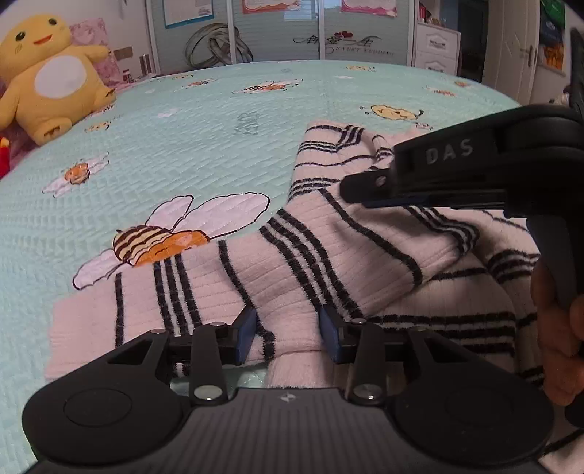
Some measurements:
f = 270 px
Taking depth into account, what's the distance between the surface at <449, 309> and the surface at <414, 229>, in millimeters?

56

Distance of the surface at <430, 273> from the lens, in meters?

0.139

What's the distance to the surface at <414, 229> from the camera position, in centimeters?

15.9

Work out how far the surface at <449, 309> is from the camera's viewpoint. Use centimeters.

12.6

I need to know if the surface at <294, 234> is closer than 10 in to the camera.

Yep.

